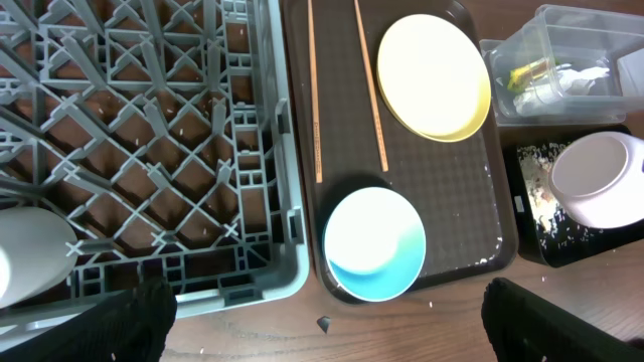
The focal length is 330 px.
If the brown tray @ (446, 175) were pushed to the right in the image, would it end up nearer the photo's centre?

No.

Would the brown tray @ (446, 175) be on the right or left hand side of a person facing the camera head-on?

Left.

